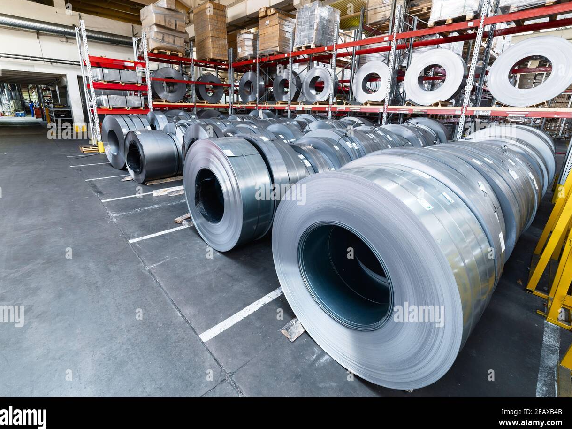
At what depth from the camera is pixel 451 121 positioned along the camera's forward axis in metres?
11.0

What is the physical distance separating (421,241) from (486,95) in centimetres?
1440

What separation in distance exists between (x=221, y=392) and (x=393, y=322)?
3.34 feet

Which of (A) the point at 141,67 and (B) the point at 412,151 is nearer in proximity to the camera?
(B) the point at 412,151

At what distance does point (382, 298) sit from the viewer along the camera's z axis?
2034mm

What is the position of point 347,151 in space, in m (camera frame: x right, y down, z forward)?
(0.85, -0.87, 3.80)

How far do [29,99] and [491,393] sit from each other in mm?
42069

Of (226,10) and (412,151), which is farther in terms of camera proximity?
(226,10)

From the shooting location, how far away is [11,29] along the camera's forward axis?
36.2 ft

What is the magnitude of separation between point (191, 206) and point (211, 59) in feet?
31.6

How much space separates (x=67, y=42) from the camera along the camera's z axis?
12492 millimetres

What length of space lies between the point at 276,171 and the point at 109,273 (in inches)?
74.2

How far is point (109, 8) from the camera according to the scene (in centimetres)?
1556

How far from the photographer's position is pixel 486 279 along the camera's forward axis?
1370 mm

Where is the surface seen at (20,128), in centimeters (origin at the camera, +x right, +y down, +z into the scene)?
(-1459, -470, 1468)

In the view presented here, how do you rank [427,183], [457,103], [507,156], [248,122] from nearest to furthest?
[427,183] → [507,156] → [248,122] → [457,103]

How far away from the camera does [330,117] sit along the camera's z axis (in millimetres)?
8045

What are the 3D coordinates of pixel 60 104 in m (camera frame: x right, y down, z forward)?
(-13.02, -6.32, 15.47)

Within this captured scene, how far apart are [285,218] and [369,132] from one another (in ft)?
12.1

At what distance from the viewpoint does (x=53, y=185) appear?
502cm

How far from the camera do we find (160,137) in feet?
16.2

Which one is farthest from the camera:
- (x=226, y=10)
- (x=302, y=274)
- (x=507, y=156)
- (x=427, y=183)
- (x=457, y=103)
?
(x=226, y=10)

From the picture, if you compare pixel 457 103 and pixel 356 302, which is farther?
pixel 457 103
